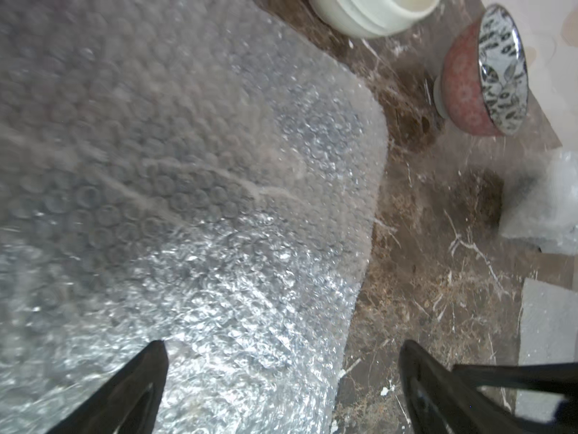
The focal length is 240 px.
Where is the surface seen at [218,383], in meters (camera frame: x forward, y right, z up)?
(0.151, -0.044, -0.098)

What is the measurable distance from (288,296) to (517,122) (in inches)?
11.74

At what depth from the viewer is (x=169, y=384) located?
0.448 ft

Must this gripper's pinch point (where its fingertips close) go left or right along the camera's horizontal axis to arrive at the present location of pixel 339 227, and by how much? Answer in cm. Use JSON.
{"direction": "right", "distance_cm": 4.4}

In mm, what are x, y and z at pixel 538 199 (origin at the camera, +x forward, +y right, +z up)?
(303, 301, 19)

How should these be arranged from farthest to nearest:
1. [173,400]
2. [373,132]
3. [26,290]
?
[373,132], [173,400], [26,290]

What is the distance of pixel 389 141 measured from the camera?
0.790 ft

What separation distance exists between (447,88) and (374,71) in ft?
0.262

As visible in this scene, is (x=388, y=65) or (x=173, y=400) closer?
(x=173, y=400)

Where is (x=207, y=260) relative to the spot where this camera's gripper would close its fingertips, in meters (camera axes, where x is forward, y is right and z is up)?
(0.053, -0.048, 0.025)

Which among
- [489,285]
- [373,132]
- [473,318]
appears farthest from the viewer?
[489,285]

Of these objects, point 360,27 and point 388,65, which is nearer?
point 360,27

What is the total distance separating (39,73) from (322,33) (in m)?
0.185

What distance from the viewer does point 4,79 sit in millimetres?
103

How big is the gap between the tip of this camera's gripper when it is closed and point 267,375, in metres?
0.091

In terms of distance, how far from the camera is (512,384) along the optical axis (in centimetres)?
14.4

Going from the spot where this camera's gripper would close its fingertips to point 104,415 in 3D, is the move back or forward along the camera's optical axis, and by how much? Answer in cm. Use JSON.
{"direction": "back", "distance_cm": 3.3}

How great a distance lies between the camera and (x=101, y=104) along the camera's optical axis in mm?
121

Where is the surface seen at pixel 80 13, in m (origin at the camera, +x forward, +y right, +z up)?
(0.117, -0.104, 0.094)

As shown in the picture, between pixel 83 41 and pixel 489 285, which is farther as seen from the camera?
pixel 489 285

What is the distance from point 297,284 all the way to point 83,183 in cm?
14.1

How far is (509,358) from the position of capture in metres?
0.387

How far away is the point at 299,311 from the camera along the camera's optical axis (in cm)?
18.3

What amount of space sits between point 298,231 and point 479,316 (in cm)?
31.3

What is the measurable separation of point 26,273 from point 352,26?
227mm

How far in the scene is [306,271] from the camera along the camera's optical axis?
0.187 meters

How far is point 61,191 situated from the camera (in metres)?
0.113
